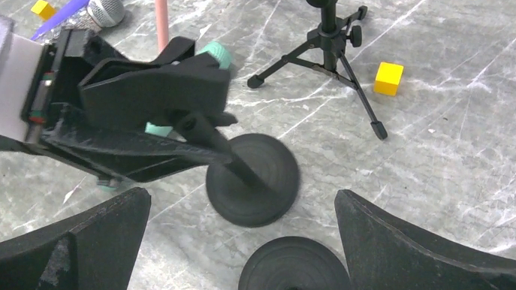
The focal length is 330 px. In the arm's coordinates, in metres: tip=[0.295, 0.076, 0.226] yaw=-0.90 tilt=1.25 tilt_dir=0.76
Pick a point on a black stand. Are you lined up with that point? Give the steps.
Black stand: pixel (336, 31)
Where the gripper would land if lowered straight down: (295, 245)
Error right in the picture ≈ 0.058 m
Error up in the picture ≈ 0.197 m
Picture right, in the arm's axes = (cos(yaw), sin(yaw)) = (cos(-0.90), sin(-0.90)) = (0.622, -0.783)
Picture up, in the arm's axes = (-sin(yaw), cos(yaw)) = (0.783, 0.622)
Move = error right · picture right + error up · picture up = 0.058 · (0.622, -0.783) + 0.197 · (0.783, 0.622) = (0.190, 0.077) m
New position = tip + move = (0.295, 0.076) + (0.190, 0.077) = (0.485, 0.153) m
Distance to move = √(0.190² + 0.077²) = 0.205 m
Lined up (within 0.02 m)? 0.205 ≥ 0.02, so no
